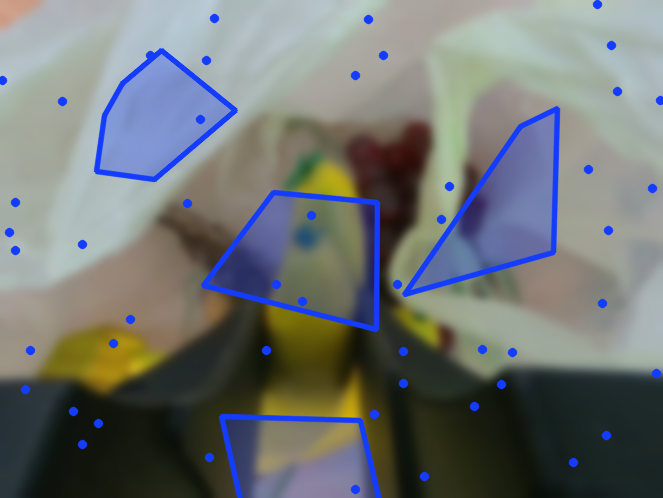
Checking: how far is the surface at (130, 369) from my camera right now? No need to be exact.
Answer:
0.21 metres
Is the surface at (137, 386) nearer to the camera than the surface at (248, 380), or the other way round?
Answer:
the surface at (137, 386)
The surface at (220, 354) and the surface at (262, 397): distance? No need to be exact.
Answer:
0.05 metres
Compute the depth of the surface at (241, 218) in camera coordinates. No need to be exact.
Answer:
0.27 metres
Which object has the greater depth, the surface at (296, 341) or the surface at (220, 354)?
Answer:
the surface at (296, 341)
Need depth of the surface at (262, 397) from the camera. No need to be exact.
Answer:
0.13 metres
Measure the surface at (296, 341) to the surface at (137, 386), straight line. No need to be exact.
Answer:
0.06 metres
